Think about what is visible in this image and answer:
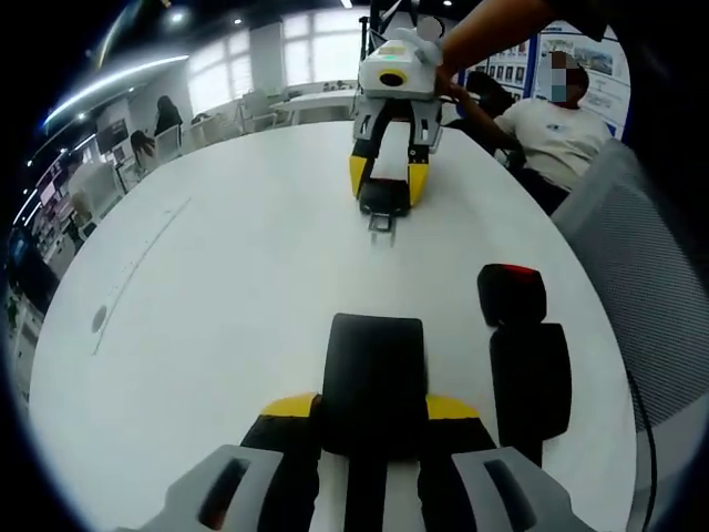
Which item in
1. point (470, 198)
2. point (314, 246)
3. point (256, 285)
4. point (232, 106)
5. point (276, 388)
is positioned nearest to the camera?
point (276, 388)

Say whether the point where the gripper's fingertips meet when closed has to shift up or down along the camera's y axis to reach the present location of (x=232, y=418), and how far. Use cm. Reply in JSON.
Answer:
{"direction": "down", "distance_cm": 2.5}

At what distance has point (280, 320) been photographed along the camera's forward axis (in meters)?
0.16

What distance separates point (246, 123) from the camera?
2773mm

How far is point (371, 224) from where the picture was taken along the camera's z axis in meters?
0.23

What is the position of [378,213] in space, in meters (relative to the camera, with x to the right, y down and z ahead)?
(0.014, -0.072, 0.230)

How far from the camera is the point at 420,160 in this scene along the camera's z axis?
22.2cm

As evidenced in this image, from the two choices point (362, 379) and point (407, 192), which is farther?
point (407, 192)

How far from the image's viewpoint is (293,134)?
0.51 m

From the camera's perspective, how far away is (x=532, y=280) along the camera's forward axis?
0.14 meters

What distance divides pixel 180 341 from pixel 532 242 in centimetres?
36.9

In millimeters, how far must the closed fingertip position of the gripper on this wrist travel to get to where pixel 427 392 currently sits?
37

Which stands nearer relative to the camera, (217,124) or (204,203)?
(204,203)

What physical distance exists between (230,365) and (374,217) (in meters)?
0.19

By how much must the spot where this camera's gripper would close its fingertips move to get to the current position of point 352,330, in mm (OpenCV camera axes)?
(-9, -35, 2)

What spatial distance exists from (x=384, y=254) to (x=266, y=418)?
0.521 ft

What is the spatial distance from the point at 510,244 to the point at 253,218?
29.0cm

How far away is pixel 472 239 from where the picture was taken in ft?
0.72

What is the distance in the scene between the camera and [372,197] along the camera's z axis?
0.741ft

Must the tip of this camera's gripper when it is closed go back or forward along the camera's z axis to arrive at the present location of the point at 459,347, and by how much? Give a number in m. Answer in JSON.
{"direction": "forward", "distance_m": 0.031}

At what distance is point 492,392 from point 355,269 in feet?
0.46

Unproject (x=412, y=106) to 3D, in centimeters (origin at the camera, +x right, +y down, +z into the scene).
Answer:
(5.5, -20.3, 20.8)

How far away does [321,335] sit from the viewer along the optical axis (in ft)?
0.50

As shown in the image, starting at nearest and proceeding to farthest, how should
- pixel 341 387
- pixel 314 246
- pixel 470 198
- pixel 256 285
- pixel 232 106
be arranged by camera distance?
pixel 341 387
pixel 256 285
pixel 314 246
pixel 470 198
pixel 232 106

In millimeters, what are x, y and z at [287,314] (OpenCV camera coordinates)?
(-56, 21, 164)

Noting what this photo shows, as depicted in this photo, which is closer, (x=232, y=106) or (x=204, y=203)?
(x=204, y=203)

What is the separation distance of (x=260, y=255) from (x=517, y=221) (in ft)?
0.99
